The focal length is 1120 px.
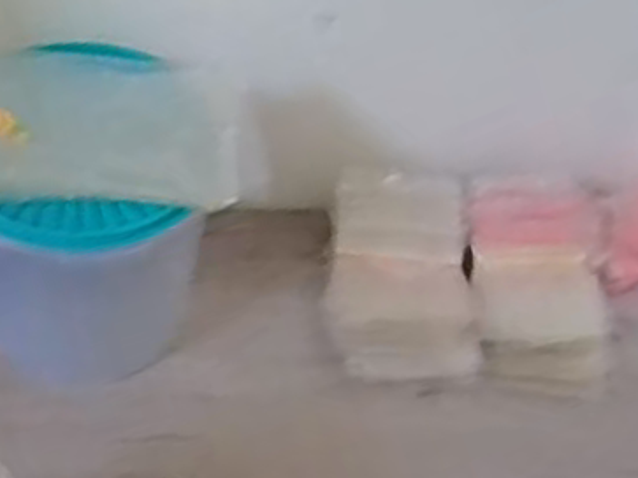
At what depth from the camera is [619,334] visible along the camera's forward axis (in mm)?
978

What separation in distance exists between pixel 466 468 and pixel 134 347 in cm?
27.9

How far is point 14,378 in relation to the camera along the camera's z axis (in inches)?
34.21

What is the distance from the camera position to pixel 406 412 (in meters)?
0.89

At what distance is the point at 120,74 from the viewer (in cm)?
83.2

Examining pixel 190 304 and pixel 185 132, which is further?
pixel 190 304

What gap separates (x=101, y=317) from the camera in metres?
0.89

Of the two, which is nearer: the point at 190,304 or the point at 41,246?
the point at 41,246

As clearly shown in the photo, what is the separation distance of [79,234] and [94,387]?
17.4cm

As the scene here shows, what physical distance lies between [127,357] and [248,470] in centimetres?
13.8

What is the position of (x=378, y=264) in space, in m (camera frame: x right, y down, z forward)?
(0.050, 0.022, 0.962)

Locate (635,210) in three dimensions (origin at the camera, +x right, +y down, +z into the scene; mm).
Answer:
(273, -23, 1016)

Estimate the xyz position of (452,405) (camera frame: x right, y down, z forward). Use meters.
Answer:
(0.106, 0.133, 0.901)

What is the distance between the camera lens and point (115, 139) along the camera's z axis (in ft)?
2.54

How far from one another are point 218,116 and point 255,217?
0.712 feet

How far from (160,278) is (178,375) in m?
0.08

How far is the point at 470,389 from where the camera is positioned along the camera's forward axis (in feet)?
3.00

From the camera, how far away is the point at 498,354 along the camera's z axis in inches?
36.66

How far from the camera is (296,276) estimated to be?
3.138ft

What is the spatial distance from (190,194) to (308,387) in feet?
0.73

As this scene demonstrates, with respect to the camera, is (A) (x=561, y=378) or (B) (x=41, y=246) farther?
(A) (x=561, y=378)
